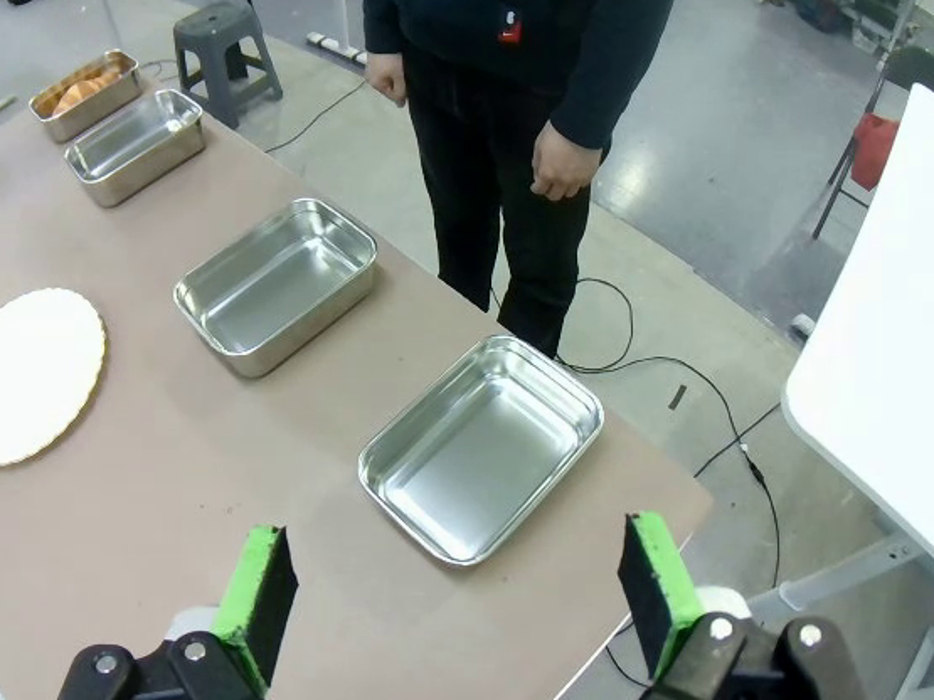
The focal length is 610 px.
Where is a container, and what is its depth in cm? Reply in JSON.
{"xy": [280, 286], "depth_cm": 61.8}
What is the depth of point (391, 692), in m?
0.416
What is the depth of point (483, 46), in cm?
70.8
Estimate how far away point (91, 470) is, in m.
0.515
